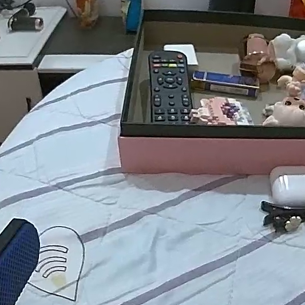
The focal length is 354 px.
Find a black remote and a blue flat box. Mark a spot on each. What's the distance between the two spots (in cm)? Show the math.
Black remote: at (170, 87), depth ≈ 37.2 cm
Blue flat box: at (225, 83), depth ≈ 40.4 cm
Difference in the image plane ≈ 6.2 cm
Depth difference = 40.4 - 37.2 = 3.2 cm
Distance = √(difference in the image plane² + depth difference²) = √(6.2² + 3.2²) = 7.0 cm
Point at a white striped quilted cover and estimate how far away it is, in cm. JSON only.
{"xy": [190, 293], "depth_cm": 23.5}
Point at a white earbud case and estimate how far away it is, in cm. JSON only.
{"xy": [292, 186], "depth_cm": 29.6}
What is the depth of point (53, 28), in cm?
111.3
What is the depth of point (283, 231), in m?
0.279
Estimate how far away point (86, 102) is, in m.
0.390
